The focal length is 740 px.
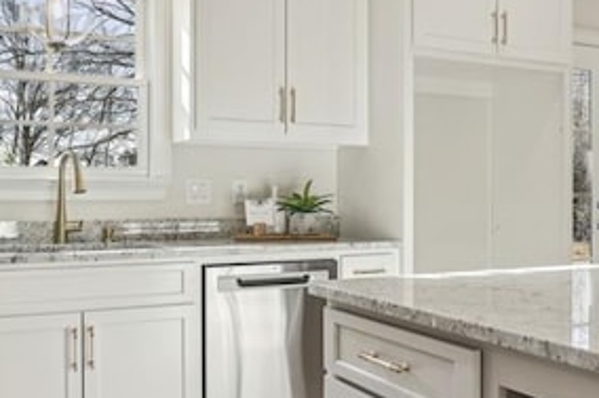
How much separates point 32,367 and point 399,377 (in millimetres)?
1746

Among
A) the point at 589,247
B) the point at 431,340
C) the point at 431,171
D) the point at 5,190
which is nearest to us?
the point at 431,340

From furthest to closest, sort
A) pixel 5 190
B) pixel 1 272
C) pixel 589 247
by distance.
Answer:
pixel 589 247 > pixel 5 190 > pixel 1 272

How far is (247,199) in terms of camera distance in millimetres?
3626

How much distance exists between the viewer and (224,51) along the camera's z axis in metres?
3.25

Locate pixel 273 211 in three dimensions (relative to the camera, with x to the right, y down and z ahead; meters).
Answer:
(-0.12, 0.06, 3.47)

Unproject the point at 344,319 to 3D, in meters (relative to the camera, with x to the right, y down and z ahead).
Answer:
(0.10, 0.27, 1.66)

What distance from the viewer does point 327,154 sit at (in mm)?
3804

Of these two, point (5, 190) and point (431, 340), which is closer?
point (431, 340)

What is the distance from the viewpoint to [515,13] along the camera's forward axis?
3556mm

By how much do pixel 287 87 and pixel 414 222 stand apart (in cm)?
89

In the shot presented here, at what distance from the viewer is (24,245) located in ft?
10.4

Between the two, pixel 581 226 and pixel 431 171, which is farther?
pixel 581 226

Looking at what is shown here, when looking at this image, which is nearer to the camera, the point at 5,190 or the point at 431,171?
the point at 5,190

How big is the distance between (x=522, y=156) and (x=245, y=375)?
1832 mm

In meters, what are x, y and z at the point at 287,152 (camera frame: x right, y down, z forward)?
(-0.05, -0.23, 3.71)

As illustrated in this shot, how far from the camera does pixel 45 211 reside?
10.7ft

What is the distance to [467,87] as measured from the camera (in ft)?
12.5

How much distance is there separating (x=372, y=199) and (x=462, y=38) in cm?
85

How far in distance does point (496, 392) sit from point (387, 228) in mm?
2193

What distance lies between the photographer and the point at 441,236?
148 inches

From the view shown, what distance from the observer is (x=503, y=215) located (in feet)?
12.6

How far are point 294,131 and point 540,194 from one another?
1.35 metres
